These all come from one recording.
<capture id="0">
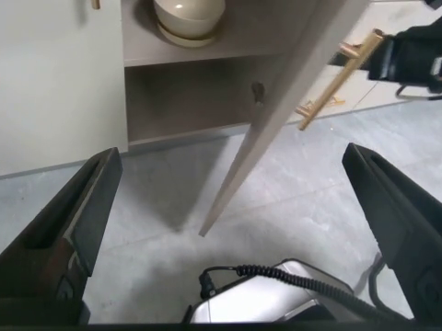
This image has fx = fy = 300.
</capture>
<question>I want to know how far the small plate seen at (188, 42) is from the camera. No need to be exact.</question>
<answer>roughly 24 inches</answer>
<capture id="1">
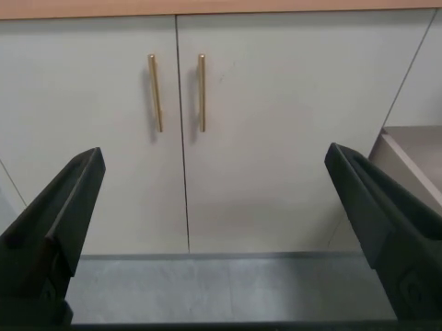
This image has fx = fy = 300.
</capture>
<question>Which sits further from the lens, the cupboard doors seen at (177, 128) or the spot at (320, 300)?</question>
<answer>the spot at (320, 300)</answer>
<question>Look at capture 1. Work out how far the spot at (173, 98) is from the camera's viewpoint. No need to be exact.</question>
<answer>roughly 21 inches</answer>
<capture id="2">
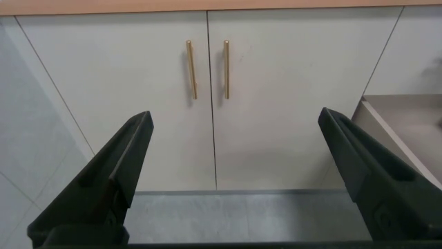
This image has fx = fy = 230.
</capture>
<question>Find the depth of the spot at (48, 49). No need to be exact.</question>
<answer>roughly 19 inches</answer>
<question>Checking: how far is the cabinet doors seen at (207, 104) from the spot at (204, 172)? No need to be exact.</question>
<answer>roughly 12 inches</answer>
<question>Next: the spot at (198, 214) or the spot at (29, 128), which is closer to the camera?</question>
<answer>the spot at (29, 128)</answer>
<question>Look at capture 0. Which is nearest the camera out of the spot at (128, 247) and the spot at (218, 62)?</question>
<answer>the spot at (128, 247)</answer>
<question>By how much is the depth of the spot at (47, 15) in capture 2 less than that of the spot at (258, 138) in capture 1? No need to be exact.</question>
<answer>7 inches</answer>
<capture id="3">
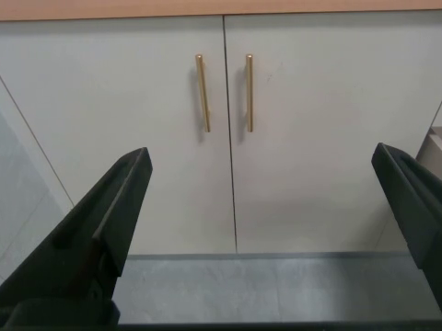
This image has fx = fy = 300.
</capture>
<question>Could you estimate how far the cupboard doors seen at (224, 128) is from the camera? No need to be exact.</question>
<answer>roughly 23 inches</answer>
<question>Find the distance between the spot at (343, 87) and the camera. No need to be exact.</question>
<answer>roughly 20 inches</answer>
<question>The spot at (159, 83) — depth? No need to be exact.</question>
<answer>roughly 20 inches</answer>
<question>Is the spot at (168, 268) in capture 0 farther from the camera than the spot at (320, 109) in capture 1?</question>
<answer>yes</answer>
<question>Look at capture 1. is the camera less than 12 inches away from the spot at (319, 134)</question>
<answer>no</answer>
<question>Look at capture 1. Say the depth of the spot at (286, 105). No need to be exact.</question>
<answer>roughly 22 inches</answer>
